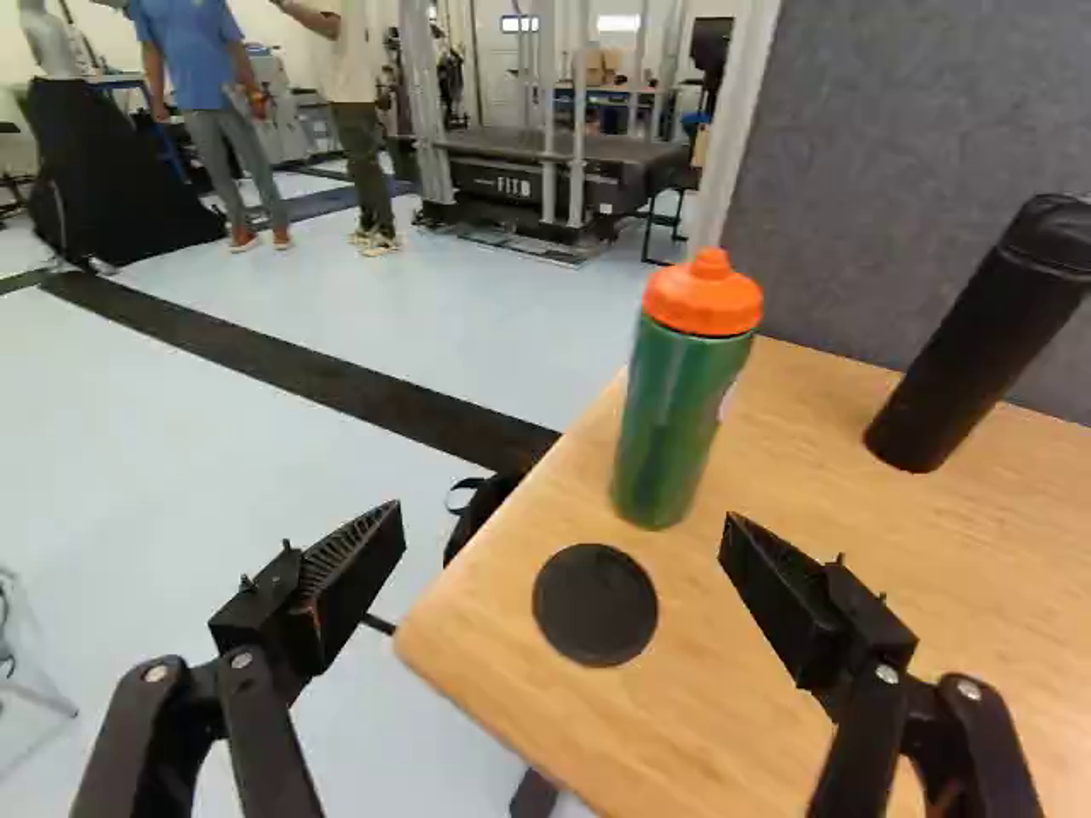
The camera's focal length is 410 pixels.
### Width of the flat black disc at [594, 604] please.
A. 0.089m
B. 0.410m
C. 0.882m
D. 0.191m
A

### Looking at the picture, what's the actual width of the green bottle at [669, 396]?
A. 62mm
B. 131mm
A

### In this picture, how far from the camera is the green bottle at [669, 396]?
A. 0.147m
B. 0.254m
B

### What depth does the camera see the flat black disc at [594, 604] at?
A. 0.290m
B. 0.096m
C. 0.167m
A

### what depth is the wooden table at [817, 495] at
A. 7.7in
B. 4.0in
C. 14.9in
C

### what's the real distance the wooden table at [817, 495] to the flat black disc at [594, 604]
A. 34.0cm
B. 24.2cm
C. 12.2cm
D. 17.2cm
B

